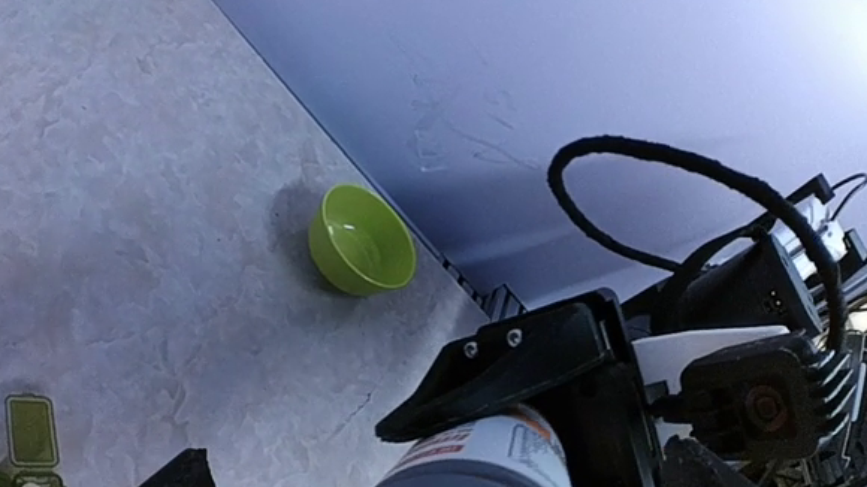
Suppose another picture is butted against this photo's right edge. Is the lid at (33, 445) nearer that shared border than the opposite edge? no
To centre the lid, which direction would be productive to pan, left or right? left
